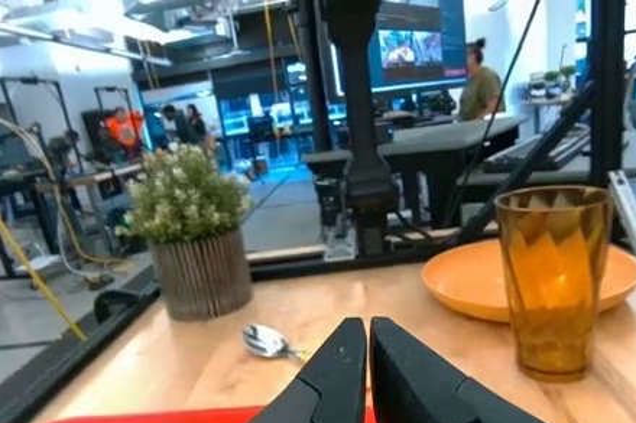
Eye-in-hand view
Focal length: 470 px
> Is the cup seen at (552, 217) right of the gripper or left of it?
Right.
> What's the approach distance from the fingertips to the cup?
9.9 inches.
> does the spoon fall within 8 inches of gripper tips
No.
